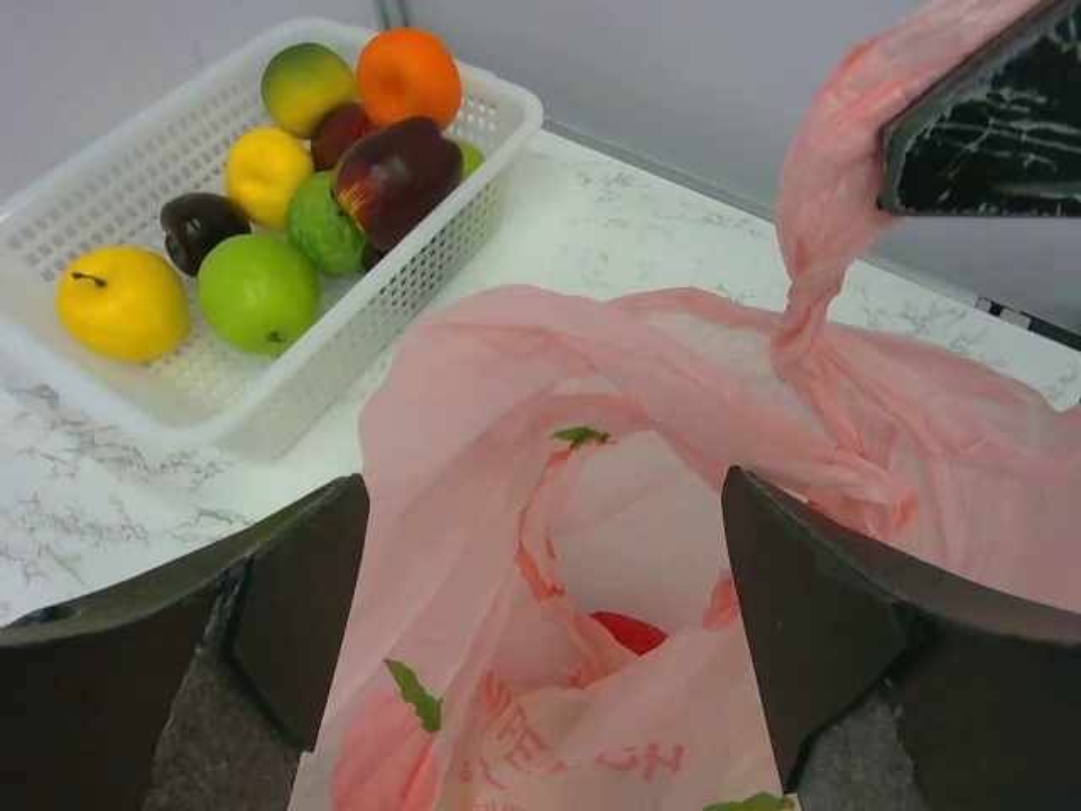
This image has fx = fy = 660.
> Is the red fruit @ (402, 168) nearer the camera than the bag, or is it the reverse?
the bag
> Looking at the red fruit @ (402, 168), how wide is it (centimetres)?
7.7cm
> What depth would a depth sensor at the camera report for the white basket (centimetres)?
47.1cm
